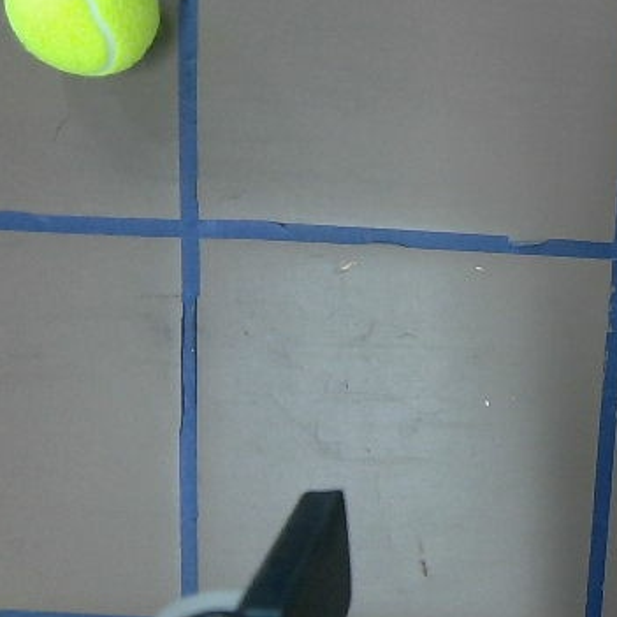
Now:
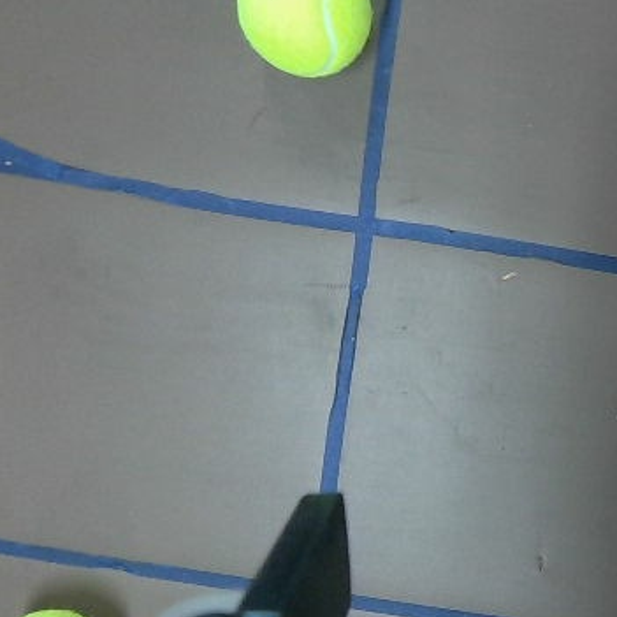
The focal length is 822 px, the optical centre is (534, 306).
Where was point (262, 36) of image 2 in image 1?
[32, 36]
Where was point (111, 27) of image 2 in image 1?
out of view
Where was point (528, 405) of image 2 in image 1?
[389, 401]
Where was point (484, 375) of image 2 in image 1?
[338, 374]
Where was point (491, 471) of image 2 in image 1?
[359, 476]
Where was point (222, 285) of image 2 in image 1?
[47, 308]
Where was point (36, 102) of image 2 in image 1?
out of view
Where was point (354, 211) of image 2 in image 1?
[175, 215]
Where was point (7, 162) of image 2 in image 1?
out of view
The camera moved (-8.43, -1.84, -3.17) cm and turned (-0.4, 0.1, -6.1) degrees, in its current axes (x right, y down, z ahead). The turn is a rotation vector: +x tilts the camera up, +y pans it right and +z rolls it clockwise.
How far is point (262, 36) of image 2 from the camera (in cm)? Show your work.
Match in image 1: (32, 36)
Lens distortion: small
Corrected for the turn = (32, 36) rotated by (0.4, -0.1, 6.1) degrees = (61, -23)
Parallax in x = 61 − 262 = -201 px
Pixels from centre = 61 − 534 = -473 px
Depth = (focal length × move right − pixels from centre × move ahead) ÷ parallax = (822 × (-8.43) − (-473) × (-3.17)) ÷ (-201) = (-6929.46 − 1499.41) ÷ (-201) = -8428.87 ÷ (-201) = 41.9 cm
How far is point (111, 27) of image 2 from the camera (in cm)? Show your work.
Match in image 1: out of view, so can't triangulate
Estimated depth ≈ 46.1 cm
